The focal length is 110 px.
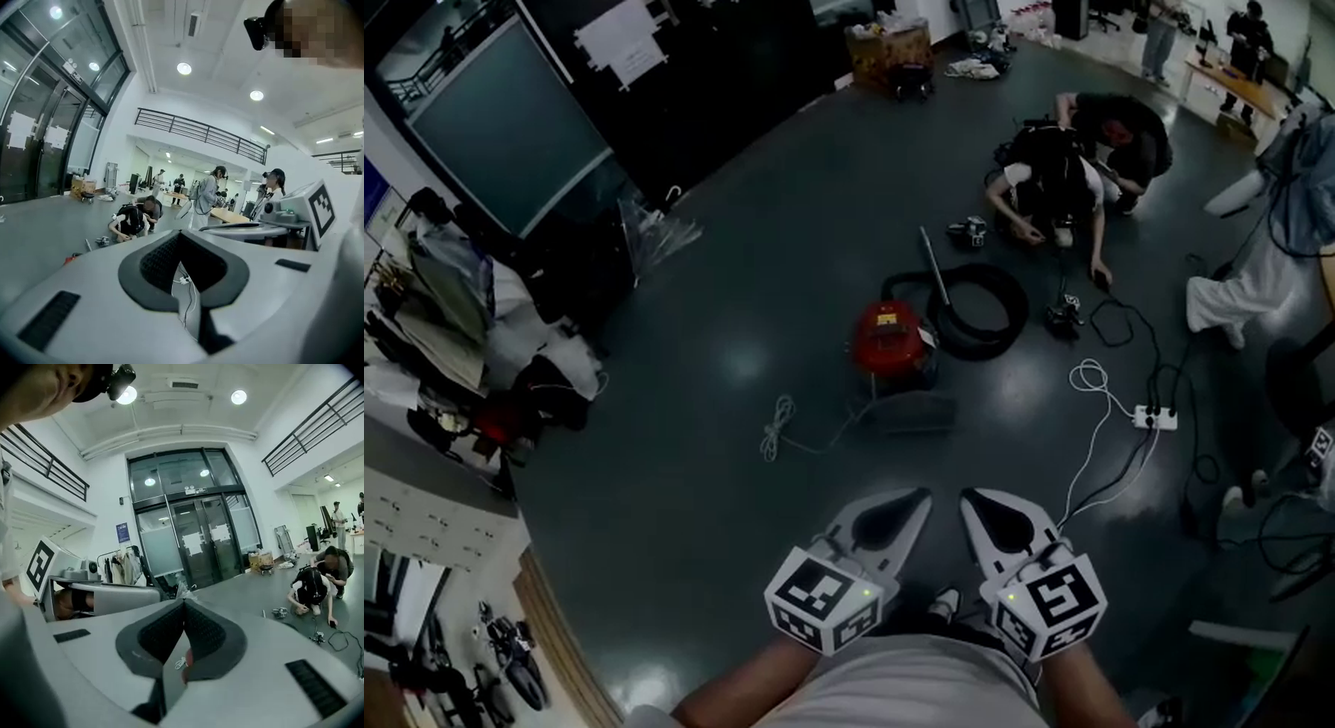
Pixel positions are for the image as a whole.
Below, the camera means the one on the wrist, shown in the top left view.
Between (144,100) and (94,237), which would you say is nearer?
(94,237)

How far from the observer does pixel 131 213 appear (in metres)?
1.397

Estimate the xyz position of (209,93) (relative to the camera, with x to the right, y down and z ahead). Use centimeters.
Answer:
(122.4, -390.9, 386.0)

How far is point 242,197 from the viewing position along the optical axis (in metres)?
4.038

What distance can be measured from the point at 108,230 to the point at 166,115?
4.520 m

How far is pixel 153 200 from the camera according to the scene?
194.8cm

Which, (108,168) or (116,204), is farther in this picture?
(108,168)

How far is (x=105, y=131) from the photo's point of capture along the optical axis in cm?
267.1

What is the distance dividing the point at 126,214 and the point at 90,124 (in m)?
2.841

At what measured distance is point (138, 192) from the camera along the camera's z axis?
18.894ft

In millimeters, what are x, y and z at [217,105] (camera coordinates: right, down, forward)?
(1698, -3620, 4258)

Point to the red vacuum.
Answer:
(70, 259)

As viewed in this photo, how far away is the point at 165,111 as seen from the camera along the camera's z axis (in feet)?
13.588

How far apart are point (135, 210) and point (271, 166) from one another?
553.5 cm

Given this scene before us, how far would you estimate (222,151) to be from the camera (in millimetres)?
4192

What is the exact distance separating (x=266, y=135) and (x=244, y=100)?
255.1 centimetres

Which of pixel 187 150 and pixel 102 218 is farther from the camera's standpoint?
pixel 187 150

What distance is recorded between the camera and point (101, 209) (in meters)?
2.136
